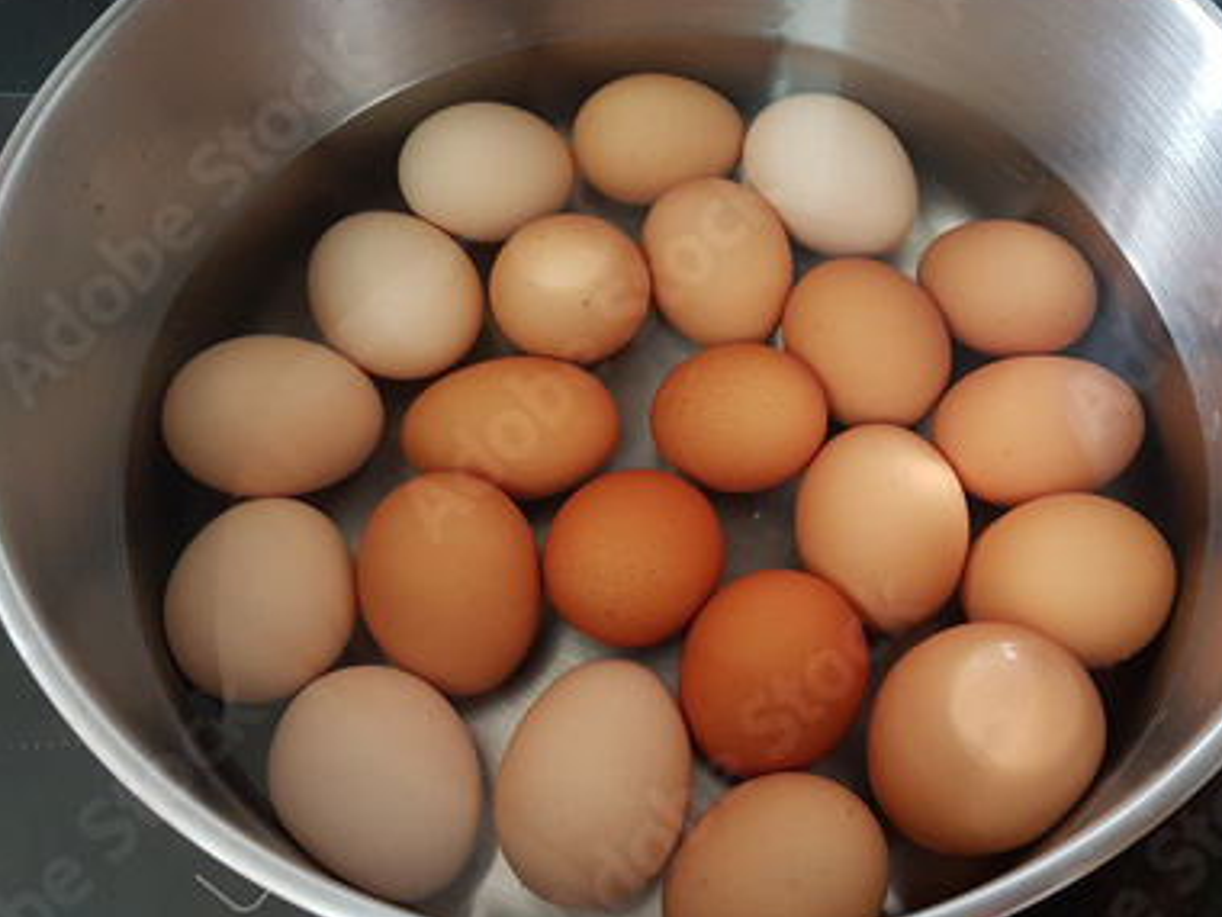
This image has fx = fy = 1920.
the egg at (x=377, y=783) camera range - 421 mm
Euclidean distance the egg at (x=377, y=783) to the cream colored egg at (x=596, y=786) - 48 mm
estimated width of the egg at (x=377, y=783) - 45 mm
